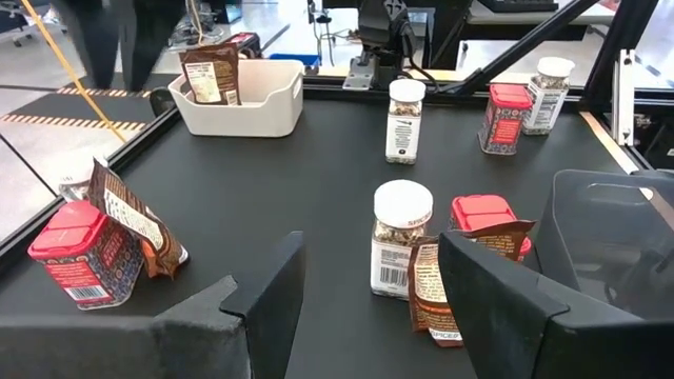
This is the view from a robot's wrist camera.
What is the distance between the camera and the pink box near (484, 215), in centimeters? 28.1 cm
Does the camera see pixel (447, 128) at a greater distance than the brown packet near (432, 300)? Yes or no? yes
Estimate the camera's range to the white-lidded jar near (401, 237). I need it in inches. 10.4 in
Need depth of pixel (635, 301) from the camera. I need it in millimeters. 304 mm
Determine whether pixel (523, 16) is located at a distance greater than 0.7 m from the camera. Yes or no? yes
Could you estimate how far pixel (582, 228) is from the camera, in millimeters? 349 mm
